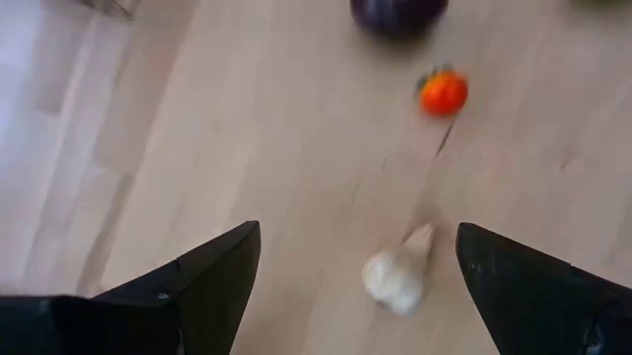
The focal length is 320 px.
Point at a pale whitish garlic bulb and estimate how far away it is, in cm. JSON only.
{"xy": [393, 271], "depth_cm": 26.7}
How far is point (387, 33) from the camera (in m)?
0.232
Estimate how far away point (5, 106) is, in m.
0.307
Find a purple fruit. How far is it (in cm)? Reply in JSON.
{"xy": [393, 18], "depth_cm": 22.3}
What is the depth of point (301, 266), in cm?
27.9
